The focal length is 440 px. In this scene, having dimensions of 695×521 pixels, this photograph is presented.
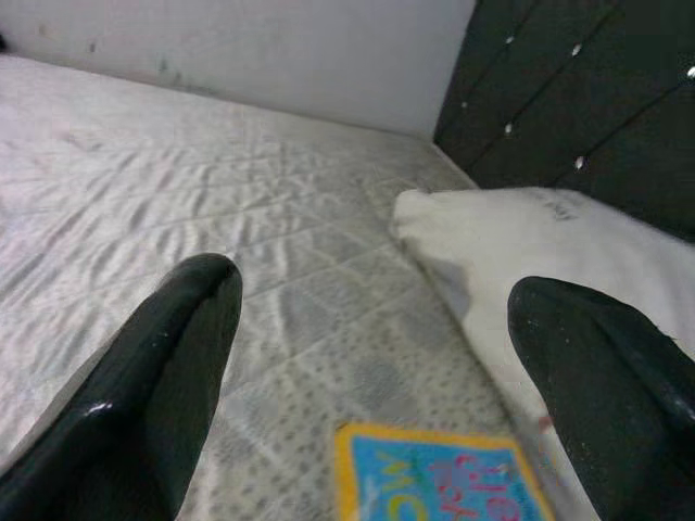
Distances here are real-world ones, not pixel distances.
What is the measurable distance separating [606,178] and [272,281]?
0.581 meters

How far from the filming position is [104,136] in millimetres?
853

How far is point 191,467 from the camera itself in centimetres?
7.8

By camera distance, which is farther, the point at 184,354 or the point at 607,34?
the point at 607,34

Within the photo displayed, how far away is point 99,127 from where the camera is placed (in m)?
0.886

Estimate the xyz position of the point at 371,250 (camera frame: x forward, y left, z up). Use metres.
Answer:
(0.714, -0.035, 0.014)

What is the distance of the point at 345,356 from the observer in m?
0.482

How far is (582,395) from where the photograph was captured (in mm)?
76

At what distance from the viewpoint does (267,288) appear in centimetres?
55.3

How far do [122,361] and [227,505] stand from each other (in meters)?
0.307

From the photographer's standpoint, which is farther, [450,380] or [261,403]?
[450,380]

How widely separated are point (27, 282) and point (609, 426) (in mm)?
545

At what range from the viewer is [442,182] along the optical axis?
3.607 ft

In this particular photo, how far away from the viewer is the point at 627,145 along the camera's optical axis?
2.312ft

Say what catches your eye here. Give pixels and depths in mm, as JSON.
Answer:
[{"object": "book", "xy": [434, 478], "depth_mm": 375}]

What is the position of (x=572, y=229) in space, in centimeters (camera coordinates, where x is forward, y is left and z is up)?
(52.3, -26.6, 3.5)

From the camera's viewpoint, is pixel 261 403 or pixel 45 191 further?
pixel 45 191

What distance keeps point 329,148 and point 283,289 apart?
66.0 centimetres
